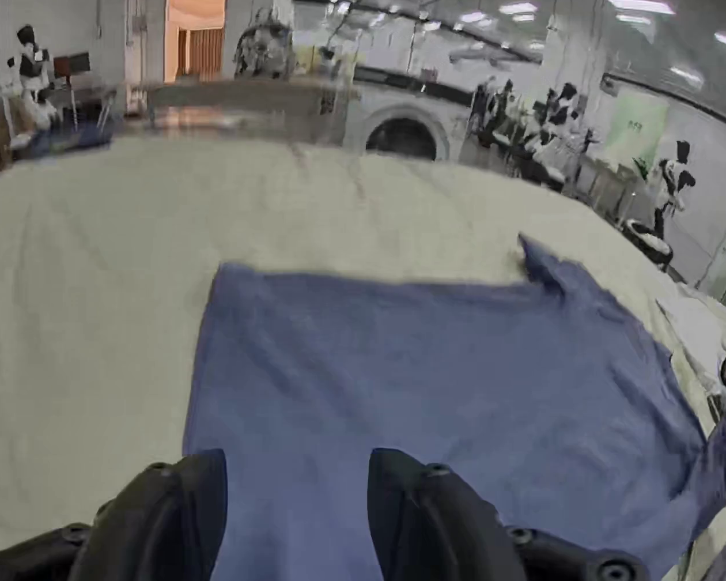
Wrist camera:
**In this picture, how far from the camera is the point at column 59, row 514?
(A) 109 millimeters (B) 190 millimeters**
(A)

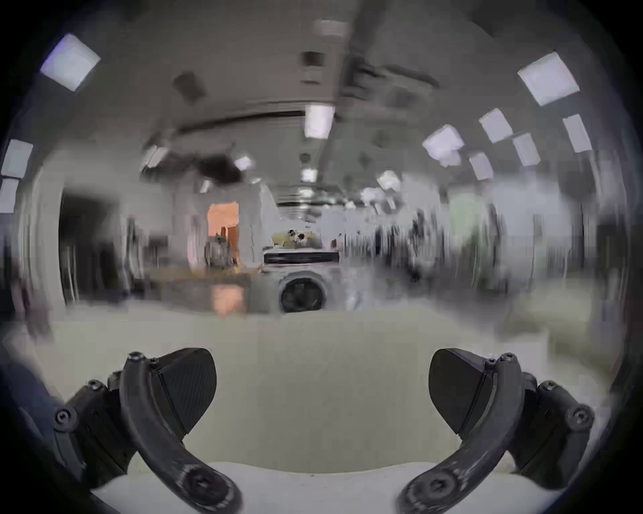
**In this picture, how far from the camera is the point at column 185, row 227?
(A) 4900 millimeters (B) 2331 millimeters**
(A)

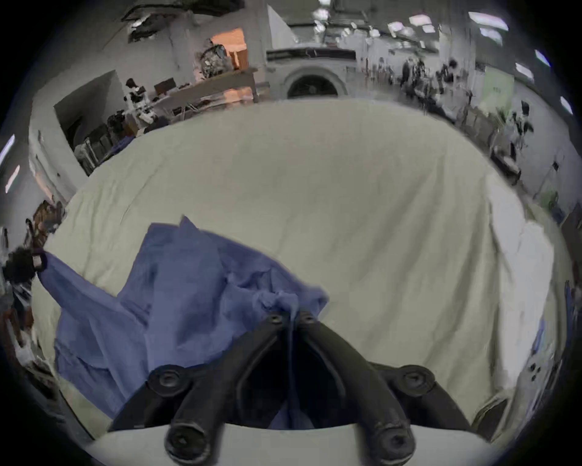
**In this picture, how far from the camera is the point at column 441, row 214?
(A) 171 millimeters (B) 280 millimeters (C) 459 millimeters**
(A)

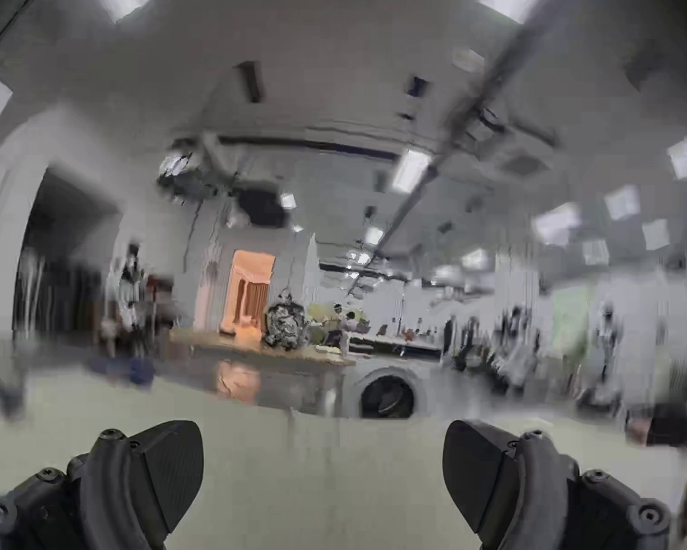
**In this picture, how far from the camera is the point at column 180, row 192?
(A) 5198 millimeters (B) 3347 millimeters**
(A)

